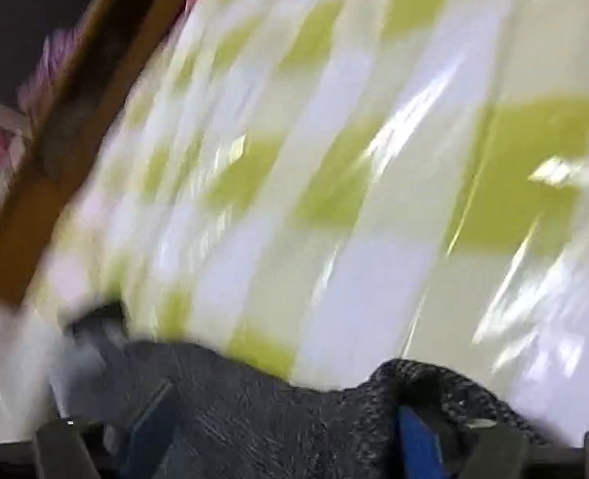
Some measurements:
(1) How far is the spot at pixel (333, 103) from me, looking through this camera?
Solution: The spot at pixel (333, 103) sits about 12.4 inches away.
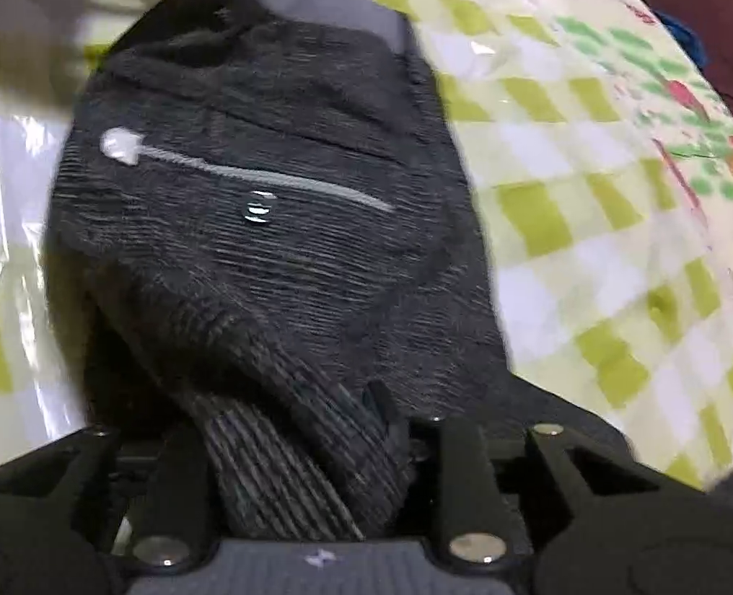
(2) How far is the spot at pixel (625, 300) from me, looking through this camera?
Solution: The spot at pixel (625, 300) sits about 13.7 inches away.
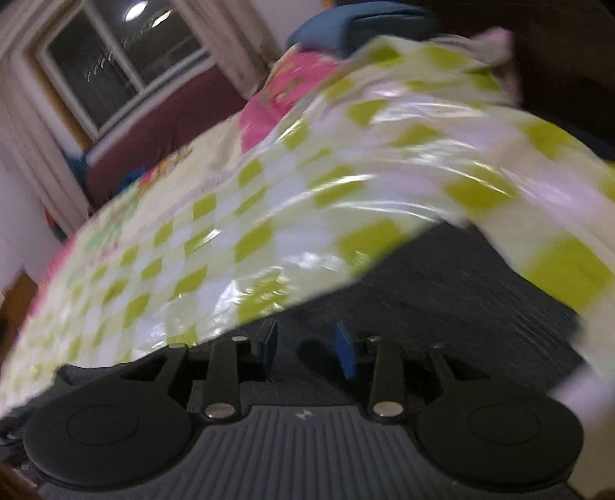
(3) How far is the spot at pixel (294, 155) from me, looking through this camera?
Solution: The spot at pixel (294, 155) sits about 17.1 inches away.
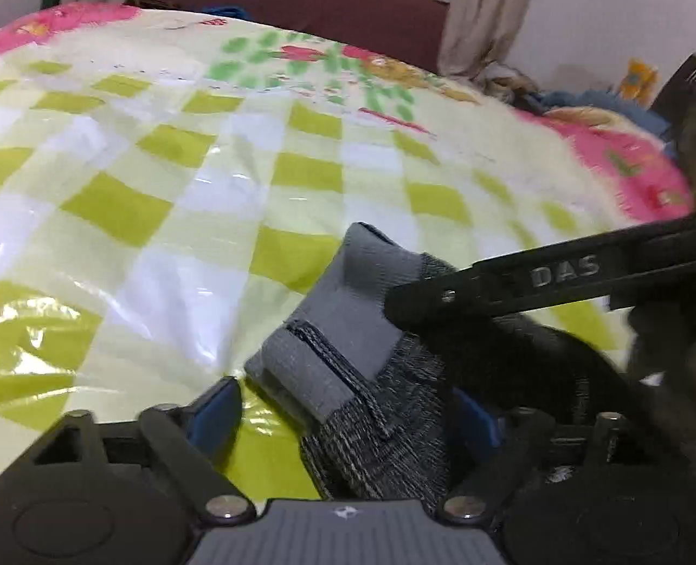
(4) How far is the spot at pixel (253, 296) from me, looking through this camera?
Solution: The spot at pixel (253, 296) sits about 7.2 inches away.
